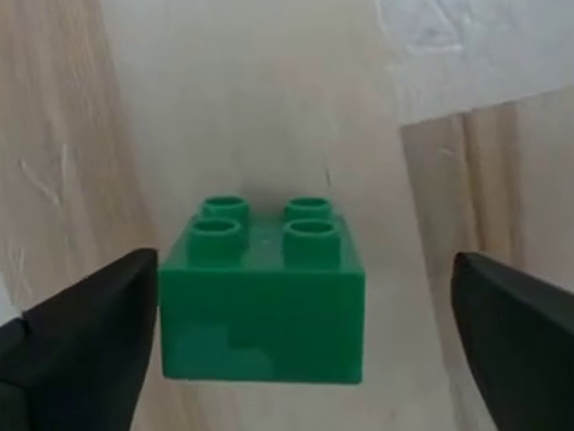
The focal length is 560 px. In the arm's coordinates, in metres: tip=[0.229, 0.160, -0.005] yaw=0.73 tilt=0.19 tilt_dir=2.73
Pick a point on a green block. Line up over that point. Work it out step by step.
Green block: at (260, 276)
Spot straight below the gripper: (308, 272)
Gap right in the picture: about -0.008 m
Gap up in the picture: about 0.008 m
Picture right, in the arm's axes = (cos(yaw), sin(yaw)) = (cos(0.73), sin(0.73)) = (0.745, 0.667)
Picture up, in the arm's axes = (-sin(yaw), cos(yaw)) = (-0.667, 0.745)
Move = gap right * picture right + gap up * picture up = -0.008 * (0.745, 0.667) + 0.008 * (-0.667, 0.745) = (-0.011, 0.001) m
New position = tip + move = (0.229, 0.160) + (-0.011, 0.001) = (0.218, 0.161) m
Distance to move = sqrt((-0.011)^2 + 0.001^2) = 0.011 m
Lined up already (within 0.02 m)? 0.011 < 0.02, so yes
